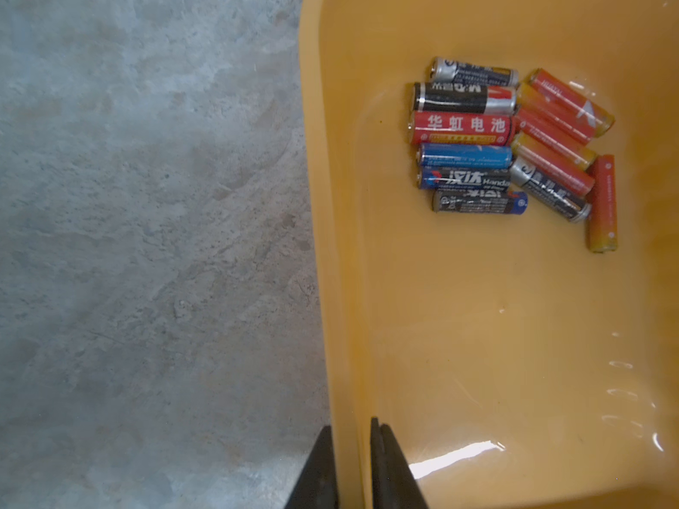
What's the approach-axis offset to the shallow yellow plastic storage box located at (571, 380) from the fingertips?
4.3 cm
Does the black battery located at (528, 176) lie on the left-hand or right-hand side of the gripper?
Right
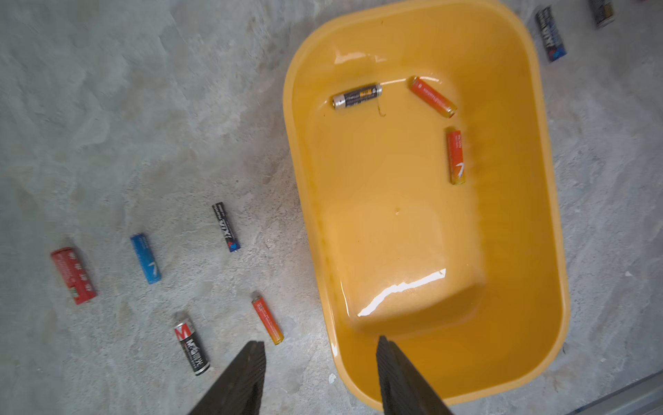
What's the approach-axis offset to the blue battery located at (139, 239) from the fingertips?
10.6 cm
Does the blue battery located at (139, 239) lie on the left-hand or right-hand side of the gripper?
Left
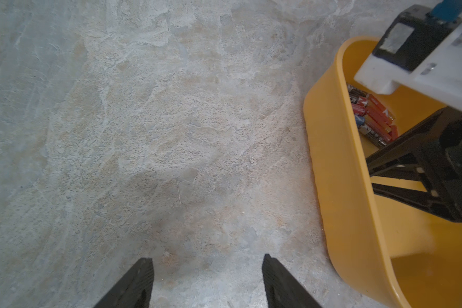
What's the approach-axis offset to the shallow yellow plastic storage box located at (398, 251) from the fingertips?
6.8 cm
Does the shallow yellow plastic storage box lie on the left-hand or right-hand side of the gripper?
Right
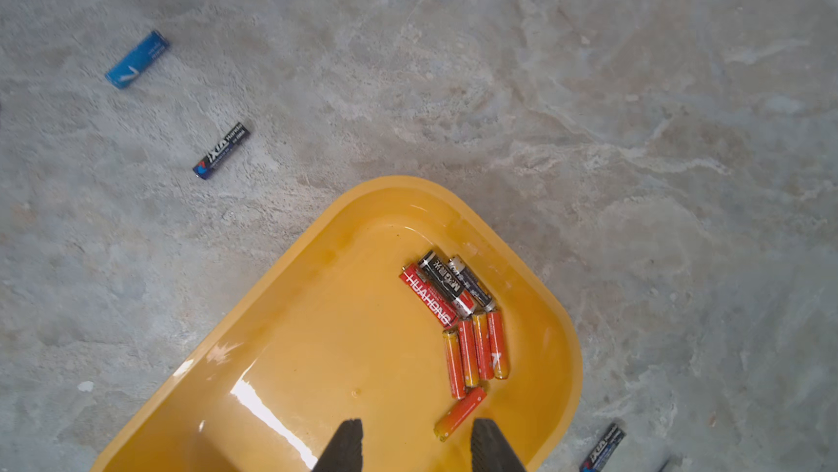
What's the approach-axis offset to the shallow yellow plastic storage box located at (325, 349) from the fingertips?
11.2 cm
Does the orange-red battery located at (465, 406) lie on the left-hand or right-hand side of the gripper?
Right
